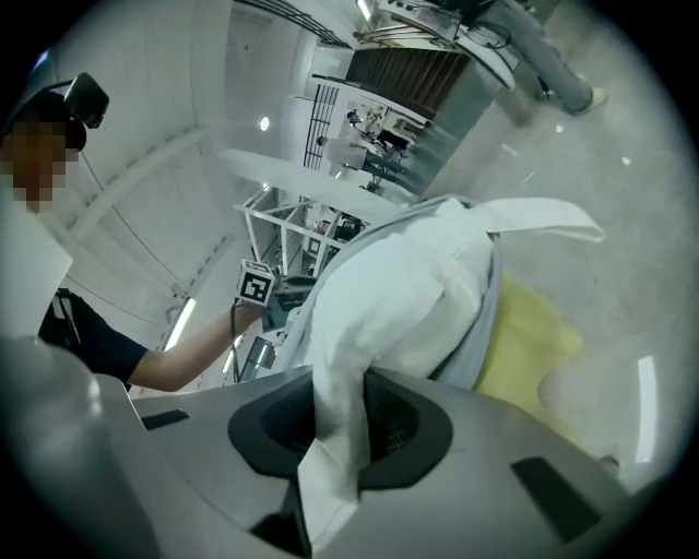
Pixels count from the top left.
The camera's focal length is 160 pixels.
<question>Less than 100 centimeters from the camera: is that where the point at (202, 281) is? Answer in JSON.</question>
<answer>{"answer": false}</answer>
<question>The point at (212, 251) and the point at (239, 283): which is further from the camera? Answer in JSON.</question>
<answer>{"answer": "point at (212, 251)"}</answer>
<question>If you measured straight from the point at (292, 227) to the point at (239, 283) with a ruler, what would you get, in cm? Answer in JSON.</question>
<answer>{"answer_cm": 136}</answer>
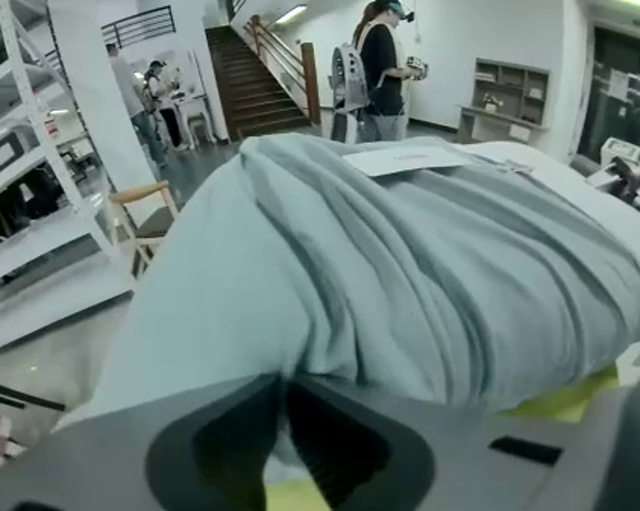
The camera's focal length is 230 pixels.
<question>Less than 250 centimeters from the camera: is that where the point at (160, 219) is? Answer in JSON.</question>
<answer>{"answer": true}</answer>
<question>The point at (314, 85) and the point at (220, 78): which is further from the camera? Answer in JSON.</question>
<answer>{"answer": "point at (314, 85)"}</answer>
<question>If you measured straight from the point at (175, 123) to the point at (314, 85) with a ruler, what would you get, in cm? Answer in JSON.</question>
<answer>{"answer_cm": 238}</answer>
